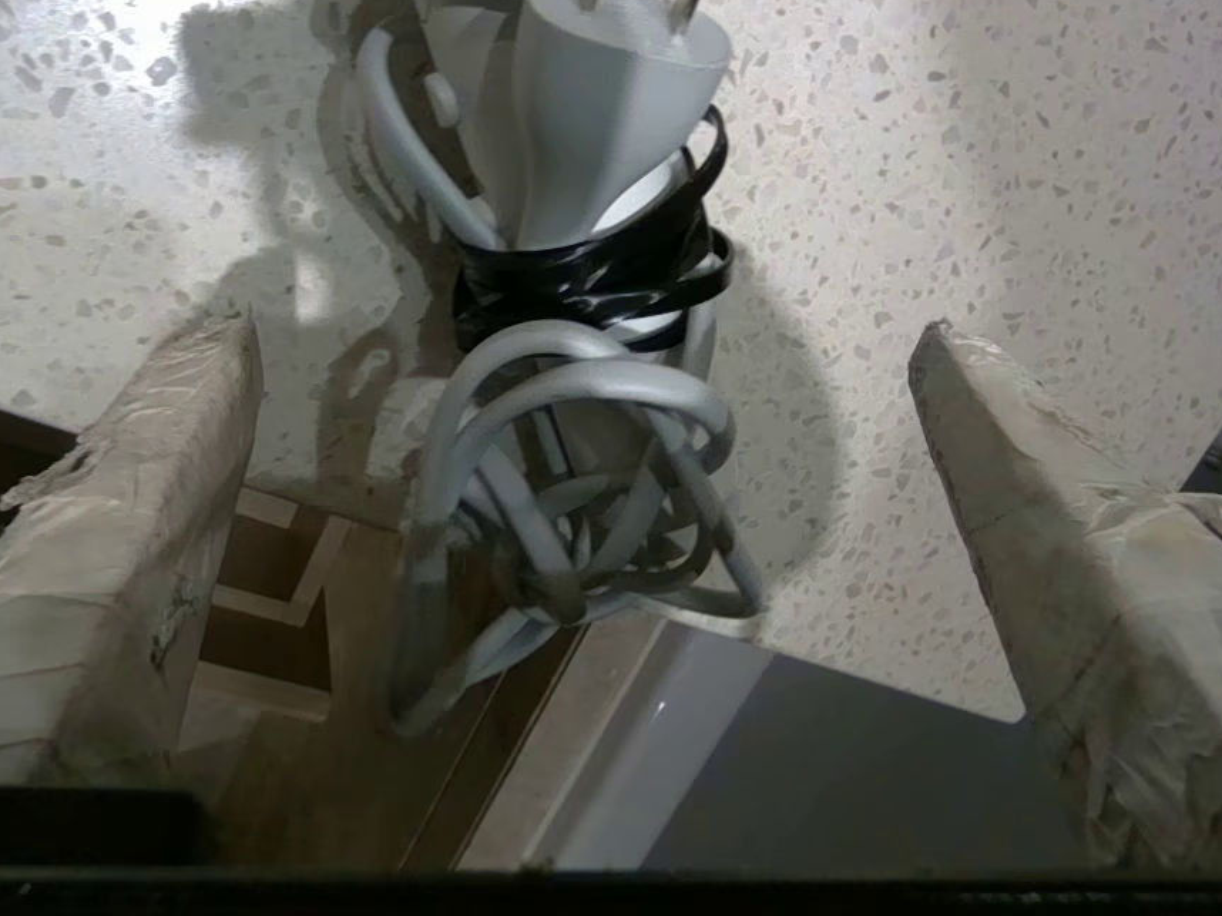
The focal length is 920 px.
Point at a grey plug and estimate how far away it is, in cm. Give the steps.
Location: (621, 59)
Edges: (513, 70), (724, 71)
Apparent size = √((724 − 513)² + (71 − 70)²) = 211 px
True size ≈ 2.9 cm
Distance from the camera = focal length × true size / apparent size = 920 × 2.9 / 211 = 12.6 cm
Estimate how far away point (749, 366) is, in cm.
22.0
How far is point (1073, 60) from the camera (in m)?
0.210
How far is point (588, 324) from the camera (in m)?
0.153
